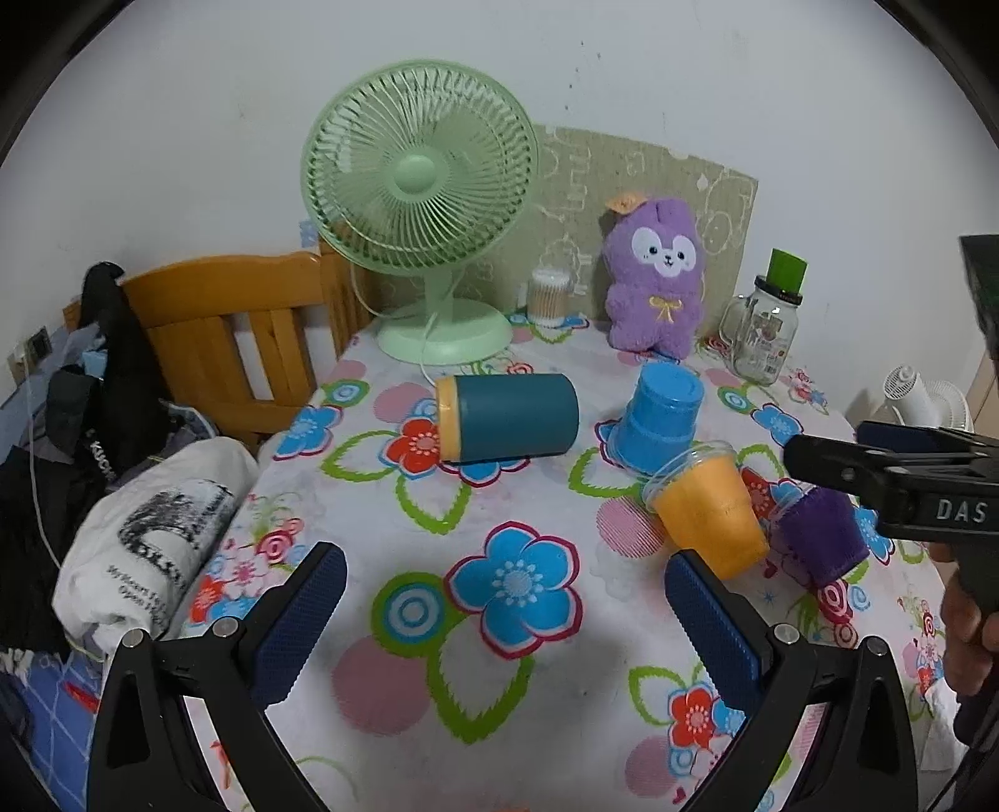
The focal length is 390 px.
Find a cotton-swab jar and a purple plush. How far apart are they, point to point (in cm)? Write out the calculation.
Cotton-swab jar: pixel (549, 286), depth ~ 48.3 cm
Purple plush: pixel (654, 252), depth ~ 41.6 cm
Difference in the image plane ~ 13.1 cm
Depth difference = 48.3 - 41.6 = 6.7 cm
Total distance = sqrt(difference in the image plane**2 + depth difference**2) = sqrt(13.1**2 + 6.7**2) = 14.7 cm
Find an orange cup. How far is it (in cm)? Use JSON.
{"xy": [698, 495], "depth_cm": 21.6}
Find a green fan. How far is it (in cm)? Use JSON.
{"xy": [421, 162], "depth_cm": 24.9}
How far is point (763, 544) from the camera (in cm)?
19.2
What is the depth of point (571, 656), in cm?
19.1
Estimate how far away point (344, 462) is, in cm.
30.0
